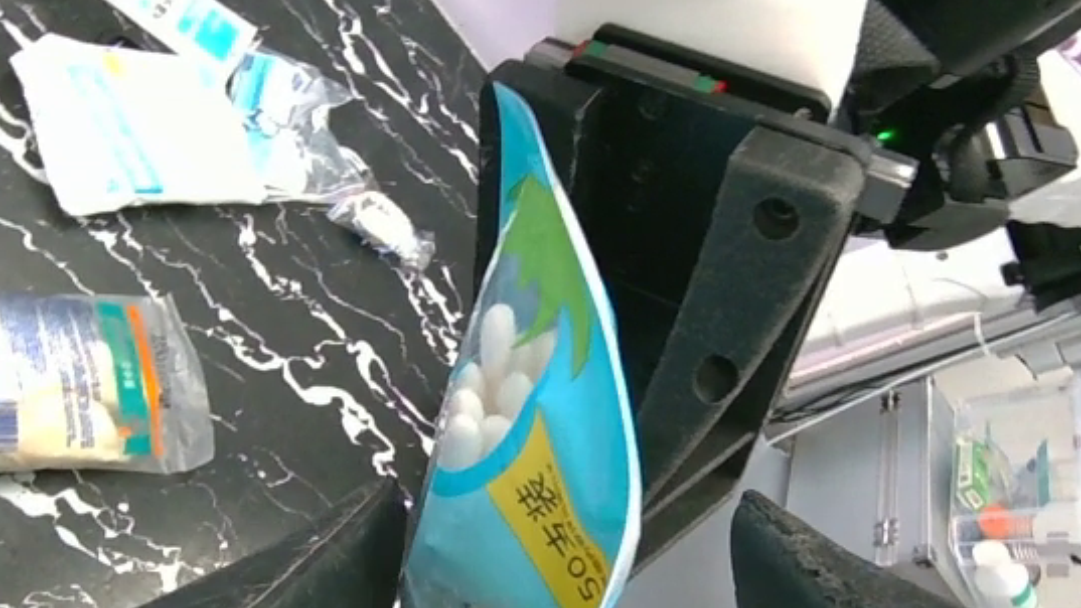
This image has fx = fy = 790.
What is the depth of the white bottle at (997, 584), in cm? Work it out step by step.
Physical size ≈ 4.6 cm
Edge pixels: (979, 591), (1027, 574)
Apparent size = √((1027 - 979)² + (591 - 574)²) = 51 px
Distance from the camera = focal length × physical size / apparent size = 790 × 4.6 / 51 = 71.3 cm
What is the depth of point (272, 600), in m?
0.089
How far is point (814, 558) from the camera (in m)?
0.104
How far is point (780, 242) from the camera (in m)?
0.134
